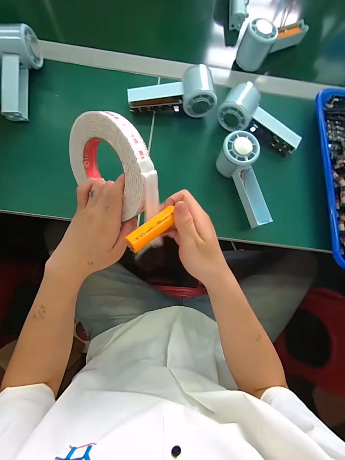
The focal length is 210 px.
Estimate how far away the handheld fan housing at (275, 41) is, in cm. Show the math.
Edges: (236, 64), (303, 20)
Real size ≈ 15.5 cm
Size in pixels = √((303 − 236)² + (64 − 20)²) = 80 px
Depth = focal length × real size / size in pixels = 210 × 15.5 / 80 = 40.7 cm
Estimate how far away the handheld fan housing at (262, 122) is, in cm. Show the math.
Edges: (232, 88), (290, 153)
Real size ≈ 15.7 cm
Size in pixels = √((290 − 232)² + (153 − 88)²) = 87 px
Depth = focal length × real size / size in pixels = 210 × 15.7 / 87 = 37.9 cm
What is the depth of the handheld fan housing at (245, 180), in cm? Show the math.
Edges: (234, 131), (251, 228)
Real size ≈ 16.6 cm
Size in pixels = √((251 − 234)² + (228 − 131)²) = 98 px
Depth = focal length × real size / size in pixels = 210 × 16.6 / 98 = 35.6 cm
